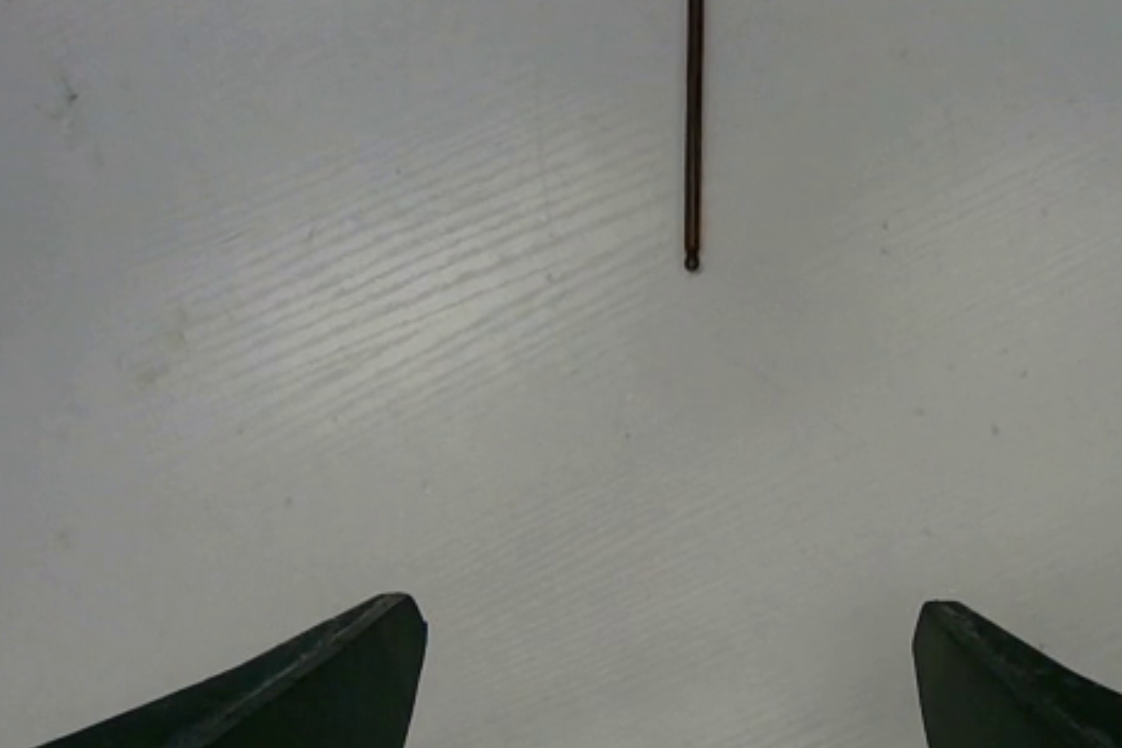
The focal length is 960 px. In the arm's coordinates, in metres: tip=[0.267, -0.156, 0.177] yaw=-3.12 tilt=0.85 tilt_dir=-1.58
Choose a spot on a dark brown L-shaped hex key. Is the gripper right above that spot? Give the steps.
Dark brown L-shaped hex key: at (697, 162)
Going straight down, the gripper lands at: (670, 544)
Offset right in the image: about 0.009 m
Offset up in the image: about 0.121 m
Image right, in the arm's axes = (cos(yaw), sin(yaw)) = (cos(-3.12), sin(-3.12)) = (-1.000, -0.022)
Image up, in the arm's axes = (-sin(yaw), cos(yaw)) = (0.022, -1.000)
Move = offset right * image right + offset up * image up = 0.009 * (-1.000, -0.022) + 0.121 * (0.022, -1.000) = (-0.006, -0.121) m
New position = tip + move = (0.267, -0.156) + (-0.006, -0.121) = (0.261, -0.277) m
Distance to move = sqrt((-0.006)^2 + (-0.121)^2) = 0.121 m
Lined up (within 0.02 m)? 0.121 >= 0.02, so no
